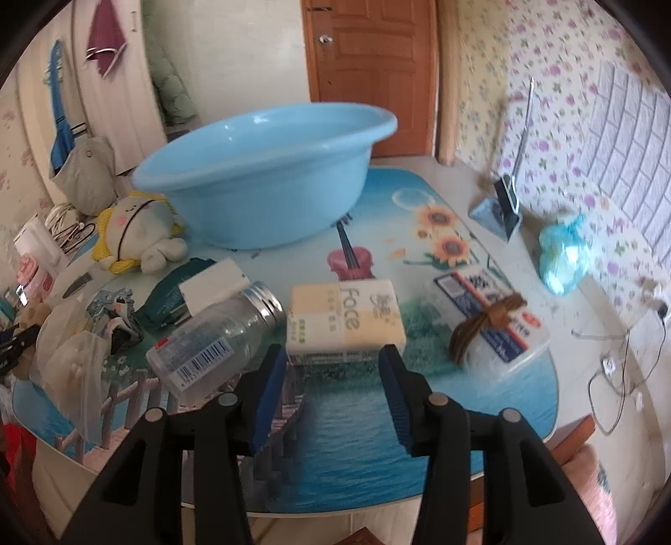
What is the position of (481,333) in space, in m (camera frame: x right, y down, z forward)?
(0.074, 0.025, 0.111)

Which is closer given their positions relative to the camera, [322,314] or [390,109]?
[322,314]

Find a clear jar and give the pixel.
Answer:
[214, 336]

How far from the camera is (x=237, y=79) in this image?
3.523ft

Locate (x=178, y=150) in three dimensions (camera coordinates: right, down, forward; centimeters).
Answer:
(-17.8, -15.3, 23.0)

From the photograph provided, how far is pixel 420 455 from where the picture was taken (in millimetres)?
62

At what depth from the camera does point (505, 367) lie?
9.7 cm

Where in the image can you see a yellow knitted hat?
(102, 238)

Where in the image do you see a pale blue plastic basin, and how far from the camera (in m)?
(269, 168), 0.127 m

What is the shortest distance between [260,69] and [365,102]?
70.3cm

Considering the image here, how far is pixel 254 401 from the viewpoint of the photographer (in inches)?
2.93

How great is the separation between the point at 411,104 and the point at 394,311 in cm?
185.3

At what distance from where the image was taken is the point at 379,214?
24.5cm

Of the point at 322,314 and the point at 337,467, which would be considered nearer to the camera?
the point at 337,467

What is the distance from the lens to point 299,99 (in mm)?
1272

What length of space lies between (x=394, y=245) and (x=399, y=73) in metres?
1.719

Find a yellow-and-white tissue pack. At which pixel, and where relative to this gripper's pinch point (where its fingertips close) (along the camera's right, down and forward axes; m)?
[346, 321], offset (0.006, -0.017, 0.002)

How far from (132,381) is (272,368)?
13.2 centimetres

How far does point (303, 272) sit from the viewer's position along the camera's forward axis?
0.640ft

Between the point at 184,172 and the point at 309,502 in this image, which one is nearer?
the point at 309,502

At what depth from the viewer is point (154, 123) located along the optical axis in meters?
0.613
